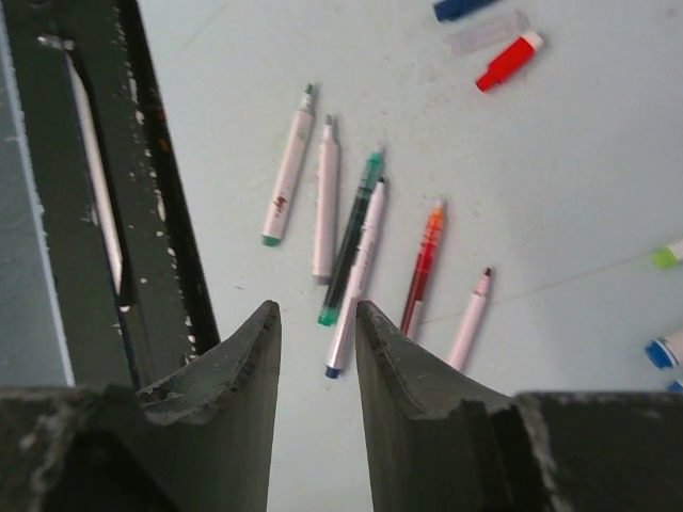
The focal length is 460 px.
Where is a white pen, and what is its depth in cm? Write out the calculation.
Pixel: (300, 130)
Edges: (269, 246), (312, 85)
Span in the image = √((312 − 269)² + (246 − 85)²) = 167 px
Actual span ≈ 11.4 cm
Distance = focal length × actual span ÷ span in the image = 460 × 11.4 ÷ 167 = 31.4 cm
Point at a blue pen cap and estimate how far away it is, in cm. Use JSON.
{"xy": [658, 356], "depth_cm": 23.3}
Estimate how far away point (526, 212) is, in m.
0.267
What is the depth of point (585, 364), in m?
0.255
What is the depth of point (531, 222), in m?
0.266
